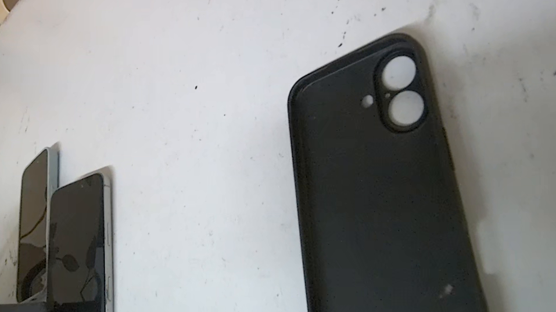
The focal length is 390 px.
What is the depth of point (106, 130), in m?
0.381
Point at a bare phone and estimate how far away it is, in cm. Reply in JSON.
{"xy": [80, 238], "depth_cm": 35.0}
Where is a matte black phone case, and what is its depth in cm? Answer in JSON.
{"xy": [390, 269], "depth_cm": 17.1}
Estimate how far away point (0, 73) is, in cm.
68.8
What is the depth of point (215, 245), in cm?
25.0
